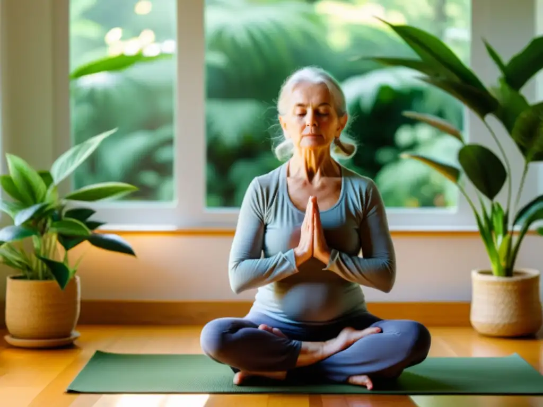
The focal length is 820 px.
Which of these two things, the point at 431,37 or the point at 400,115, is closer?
the point at 431,37

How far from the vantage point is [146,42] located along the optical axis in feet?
12.8

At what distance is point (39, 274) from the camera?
3256mm

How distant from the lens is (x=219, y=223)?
3.89 meters

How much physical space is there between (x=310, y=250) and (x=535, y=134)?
4.00 ft

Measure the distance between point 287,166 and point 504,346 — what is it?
3.95 feet

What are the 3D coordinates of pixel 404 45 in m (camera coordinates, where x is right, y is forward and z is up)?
(0.64, 3.96, 0.76)

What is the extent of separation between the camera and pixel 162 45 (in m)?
3.91

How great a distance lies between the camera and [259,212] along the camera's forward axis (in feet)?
8.87

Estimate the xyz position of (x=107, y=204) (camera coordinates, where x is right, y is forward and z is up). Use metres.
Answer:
(-0.78, 3.92, -0.01)

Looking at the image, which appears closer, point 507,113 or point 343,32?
point 507,113

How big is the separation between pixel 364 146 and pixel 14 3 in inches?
68.3

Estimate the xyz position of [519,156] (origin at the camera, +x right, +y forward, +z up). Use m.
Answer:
(1.16, 3.85, 0.22)

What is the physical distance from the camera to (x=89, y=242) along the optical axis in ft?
11.5

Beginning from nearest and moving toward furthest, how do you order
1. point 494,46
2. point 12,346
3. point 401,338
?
1. point 401,338
2. point 12,346
3. point 494,46

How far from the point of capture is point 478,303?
347cm

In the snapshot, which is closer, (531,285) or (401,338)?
(401,338)

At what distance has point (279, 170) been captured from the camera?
2.79 metres

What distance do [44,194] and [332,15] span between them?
64.0 inches

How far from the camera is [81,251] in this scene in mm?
3760

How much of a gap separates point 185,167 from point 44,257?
0.93 m

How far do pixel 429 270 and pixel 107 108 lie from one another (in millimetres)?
1702

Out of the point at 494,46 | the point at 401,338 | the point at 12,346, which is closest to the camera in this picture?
the point at 401,338
